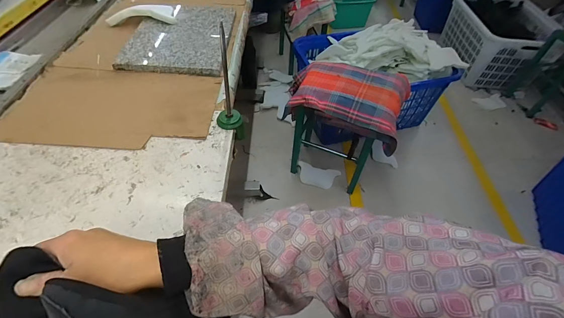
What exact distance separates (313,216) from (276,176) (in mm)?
1125

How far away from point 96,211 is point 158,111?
26.6 cm

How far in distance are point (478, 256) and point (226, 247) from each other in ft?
0.624

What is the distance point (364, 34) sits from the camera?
1.544 m

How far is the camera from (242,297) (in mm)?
251

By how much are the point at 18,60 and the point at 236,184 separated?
88.3 centimetres

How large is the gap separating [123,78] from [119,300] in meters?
0.687

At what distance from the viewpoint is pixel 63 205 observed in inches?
20.56

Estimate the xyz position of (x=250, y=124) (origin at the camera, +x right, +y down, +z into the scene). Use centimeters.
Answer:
(-18.6, -20.0, 165.2)

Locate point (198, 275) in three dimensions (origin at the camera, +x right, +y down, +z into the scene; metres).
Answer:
(-0.066, 0.092, 0.225)

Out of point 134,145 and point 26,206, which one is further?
point 134,145

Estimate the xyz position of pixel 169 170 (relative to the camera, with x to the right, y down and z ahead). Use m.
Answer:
(-0.233, 0.023, 0.588)

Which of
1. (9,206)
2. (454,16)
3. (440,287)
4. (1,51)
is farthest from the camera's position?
(454,16)

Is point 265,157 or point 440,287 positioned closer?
point 440,287

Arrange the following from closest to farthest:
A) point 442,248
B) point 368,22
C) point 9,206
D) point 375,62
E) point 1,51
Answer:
1. point 442,248
2. point 9,206
3. point 1,51
4. point 375,62
5. point 368,22

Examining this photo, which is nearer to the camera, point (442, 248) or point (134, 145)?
point (442, 248)

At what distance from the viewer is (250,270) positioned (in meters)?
0.253

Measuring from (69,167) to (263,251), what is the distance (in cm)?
52.0

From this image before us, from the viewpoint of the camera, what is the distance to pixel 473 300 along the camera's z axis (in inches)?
7.22

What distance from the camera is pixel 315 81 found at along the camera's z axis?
1.147 meters

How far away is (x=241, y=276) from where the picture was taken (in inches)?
9.81

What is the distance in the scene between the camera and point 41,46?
2.775ft

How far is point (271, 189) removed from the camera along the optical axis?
1.376m
